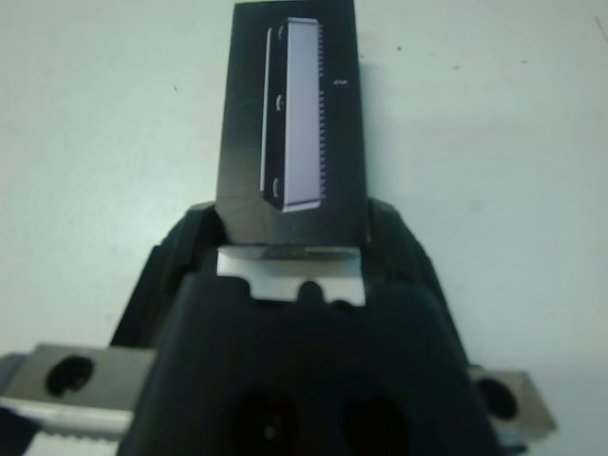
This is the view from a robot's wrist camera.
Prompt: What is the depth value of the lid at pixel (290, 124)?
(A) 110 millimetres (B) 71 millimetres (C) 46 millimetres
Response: (A) 110 millimetres

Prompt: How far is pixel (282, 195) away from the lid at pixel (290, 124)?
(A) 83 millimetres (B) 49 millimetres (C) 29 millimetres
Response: (C) 29 millimetres

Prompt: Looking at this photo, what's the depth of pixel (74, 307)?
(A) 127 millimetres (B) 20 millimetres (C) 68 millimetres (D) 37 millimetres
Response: (A) 127 millimetres

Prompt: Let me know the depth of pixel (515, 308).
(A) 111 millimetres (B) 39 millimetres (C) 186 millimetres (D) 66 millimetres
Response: (A) 111 millimetres

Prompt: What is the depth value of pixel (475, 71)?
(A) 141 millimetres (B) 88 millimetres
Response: (A) 141 millimetres

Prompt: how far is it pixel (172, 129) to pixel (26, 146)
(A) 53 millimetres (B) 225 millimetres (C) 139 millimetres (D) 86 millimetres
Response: (D) 86 millimetres

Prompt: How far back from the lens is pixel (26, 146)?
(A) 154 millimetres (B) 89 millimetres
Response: (A) 154 millimetres

